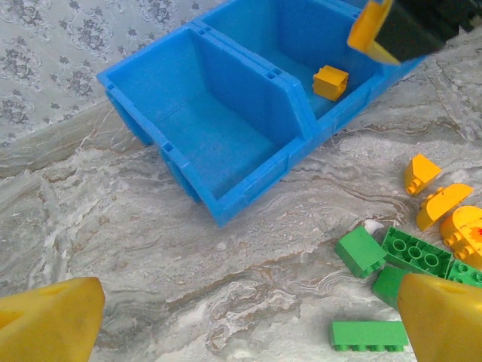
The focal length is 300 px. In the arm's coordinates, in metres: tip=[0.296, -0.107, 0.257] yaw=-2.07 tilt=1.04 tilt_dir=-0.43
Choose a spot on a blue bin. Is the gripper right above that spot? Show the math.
Blue bin: at (218, 92)
Spot straight below the gripper: (278, 352)
Offset right in the image: about -0.072 m
Offset up in the image: about 0.351 m
Image right, in the arm's axes = (cos(yaw), sin(yaw)) = (cos(-2.07), sin(-2.07)) = (-0.479, -0.878)
Image up, in the arm's axes = (-sin(yaw), cos(yaw)) = (0.878, -0.479)
Move = offset right * image right + offset up * image up = -0.072 * (-0.479, -0.878) + 0.351 * (0.878, -0.479) = (0.343, -0.105) m
Goal = tip + move = (0.296, -0.107) + (0.343, -0.105) = (0.639, -0.212) m
Distance to move = sqrt(0.343^2 + (-0.105)^2) = 0.359 m
Lined up (within 0.02 m)? 0.359 >= 0.02, so no
